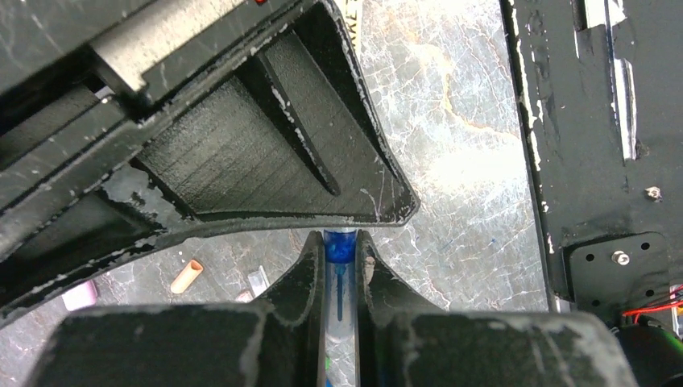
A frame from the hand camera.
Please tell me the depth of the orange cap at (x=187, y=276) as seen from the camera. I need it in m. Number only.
0.292

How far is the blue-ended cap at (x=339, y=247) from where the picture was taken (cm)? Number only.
12.2

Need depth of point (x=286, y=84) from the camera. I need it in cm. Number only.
9.4

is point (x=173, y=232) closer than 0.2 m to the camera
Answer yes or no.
Yes

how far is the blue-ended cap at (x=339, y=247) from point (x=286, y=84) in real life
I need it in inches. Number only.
2.3

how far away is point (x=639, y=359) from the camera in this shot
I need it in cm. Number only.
24.3

